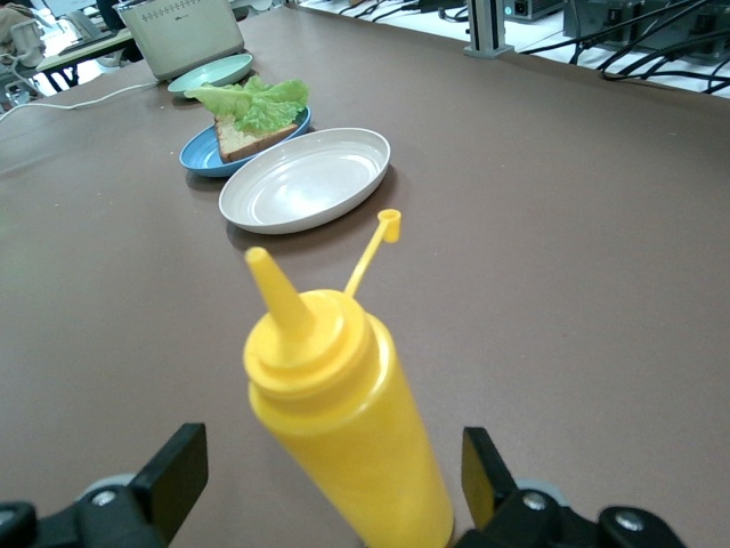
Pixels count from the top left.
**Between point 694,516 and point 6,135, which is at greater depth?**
That's point 6,135.

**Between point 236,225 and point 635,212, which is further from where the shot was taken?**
Point 236,225 is further.

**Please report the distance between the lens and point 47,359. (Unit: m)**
The depth is 0.399 m.

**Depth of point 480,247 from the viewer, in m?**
It's about 0.362 m away.

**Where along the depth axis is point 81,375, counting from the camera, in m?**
Somewhere near 0.371 m.

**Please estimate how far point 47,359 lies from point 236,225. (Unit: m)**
I get 0.210 m.

